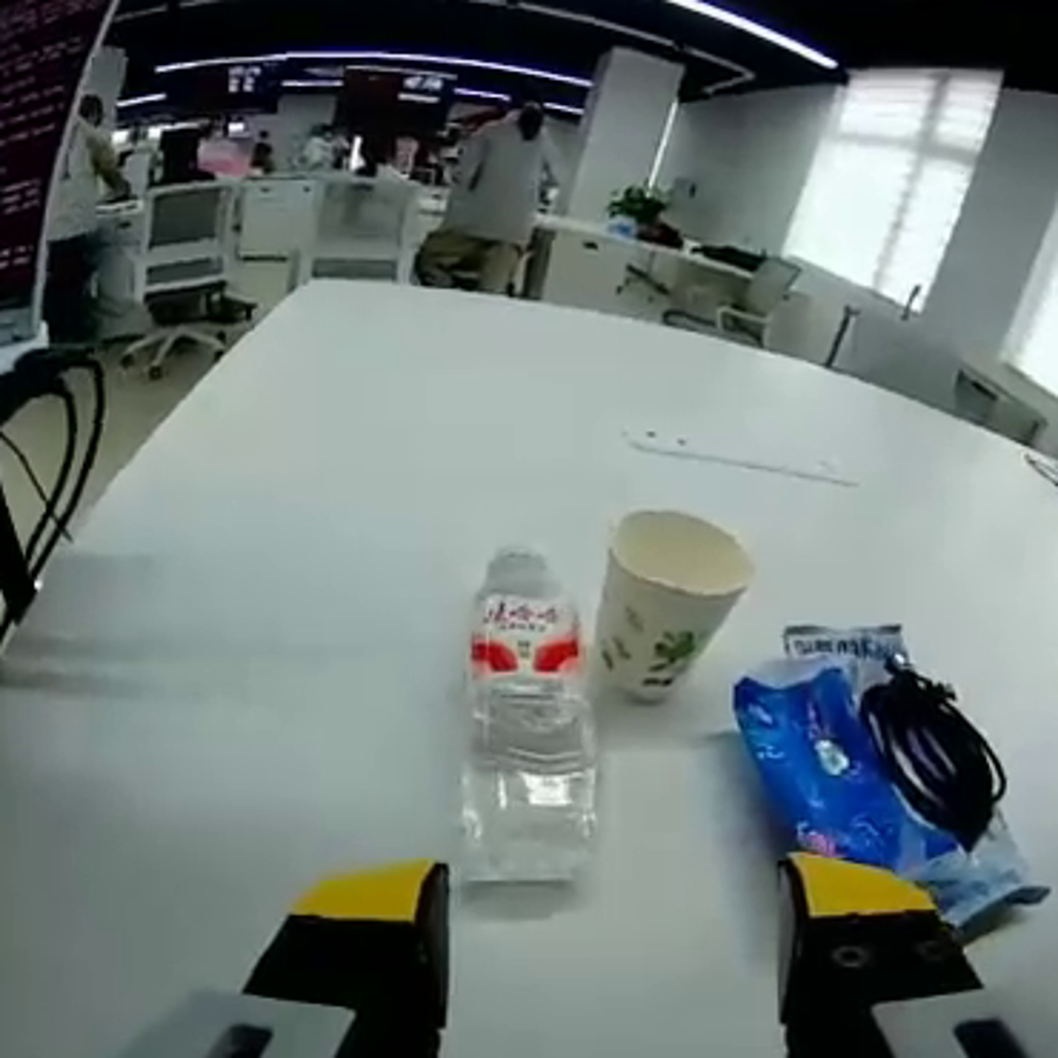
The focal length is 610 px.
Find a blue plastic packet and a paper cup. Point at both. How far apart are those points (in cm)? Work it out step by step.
Blue plastic packet: at (813, 750), depth ≈ 28.7 cm
Paper cup: at (667, 593), depth ≈ 26.4 cm
Difference across the image ≈ 11.0 cm
Depth difference = 28.7 − 26.4 = 2.3 cm
Straight-line distance = √(difference across the image² + depth difference²) = √(11.0² + 2.3²) = 11.2 cm
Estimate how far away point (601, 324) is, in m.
0.95
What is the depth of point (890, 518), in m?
0.62
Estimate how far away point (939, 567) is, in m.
0.56
